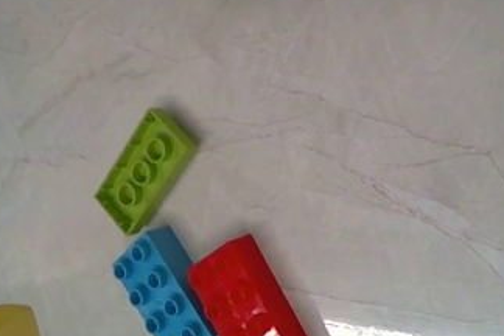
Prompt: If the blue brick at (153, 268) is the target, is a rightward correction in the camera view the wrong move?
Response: yes

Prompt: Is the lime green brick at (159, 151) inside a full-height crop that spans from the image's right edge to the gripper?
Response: no

